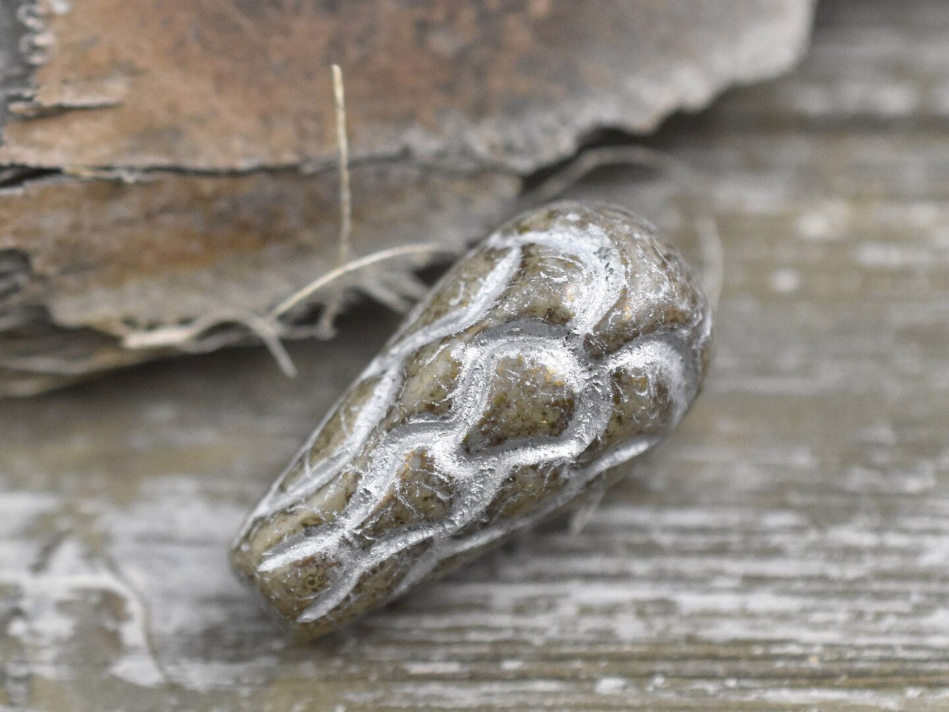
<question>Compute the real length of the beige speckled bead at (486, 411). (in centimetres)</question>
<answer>1.9 centimeters</answer>
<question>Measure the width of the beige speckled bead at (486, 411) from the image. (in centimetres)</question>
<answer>0.9 centimeters</answer>
